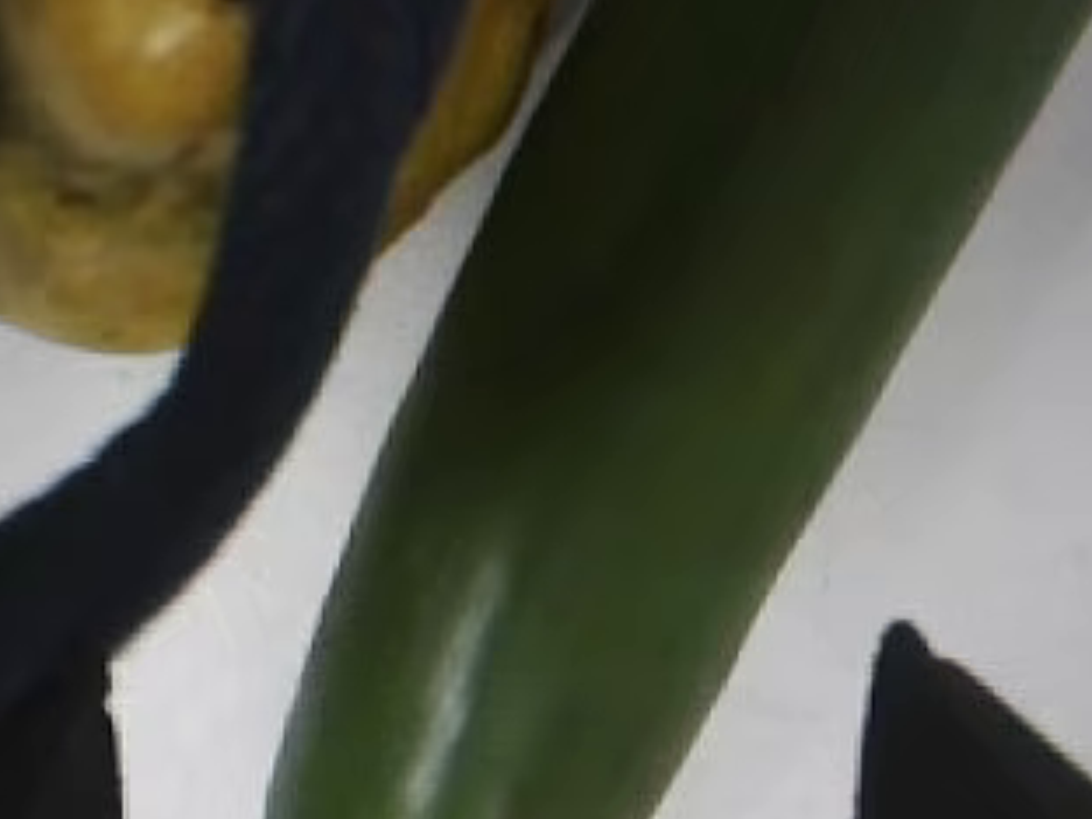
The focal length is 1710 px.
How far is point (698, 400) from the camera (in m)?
0.159
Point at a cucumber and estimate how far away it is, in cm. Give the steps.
Pixel: (740, 313)
Opposite edges: (505, 175), (885, 385)
Size in pixels = sqrt((885 - 505)^2 + (385 - 175)^2) = 434 px
Real size ≈ 4.2 cm
Distance = focal length * real size / size in pixels = 1710 * 4.2 / 434 = 16.5 cm
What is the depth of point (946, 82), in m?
0.153
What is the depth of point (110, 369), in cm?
20.9
